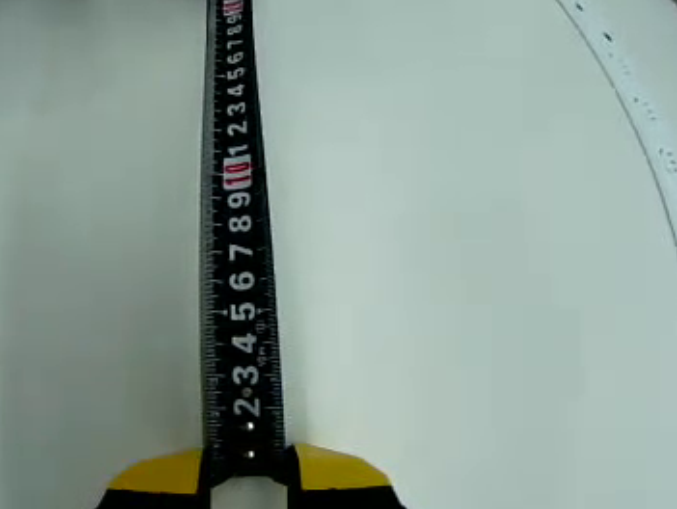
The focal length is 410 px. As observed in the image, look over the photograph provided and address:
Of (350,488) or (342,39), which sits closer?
(350,488)

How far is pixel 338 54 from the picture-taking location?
0.591ft

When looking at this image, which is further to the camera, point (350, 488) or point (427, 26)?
point (427, 26)

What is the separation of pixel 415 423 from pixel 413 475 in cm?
2.0

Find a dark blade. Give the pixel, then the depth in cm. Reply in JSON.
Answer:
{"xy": [242, 245], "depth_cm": 12.7}

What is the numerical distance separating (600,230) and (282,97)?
0.17 m

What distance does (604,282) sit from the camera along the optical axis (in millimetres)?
174

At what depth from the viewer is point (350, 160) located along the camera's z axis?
0.16m

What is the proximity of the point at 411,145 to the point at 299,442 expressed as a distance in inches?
4.95

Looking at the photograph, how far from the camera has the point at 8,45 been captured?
150mm

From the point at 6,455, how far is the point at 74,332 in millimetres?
59

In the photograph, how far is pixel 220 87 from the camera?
0.15 m

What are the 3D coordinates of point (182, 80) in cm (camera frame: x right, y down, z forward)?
(-6.6, -7.9, 16.0)

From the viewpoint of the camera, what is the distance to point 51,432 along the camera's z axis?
108mm

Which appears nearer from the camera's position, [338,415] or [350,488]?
[350,488]

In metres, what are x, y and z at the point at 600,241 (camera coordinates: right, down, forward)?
(0.138, -0.006, 0.181)

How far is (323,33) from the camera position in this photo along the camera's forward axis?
183 millimetres

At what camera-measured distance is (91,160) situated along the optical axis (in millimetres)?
141
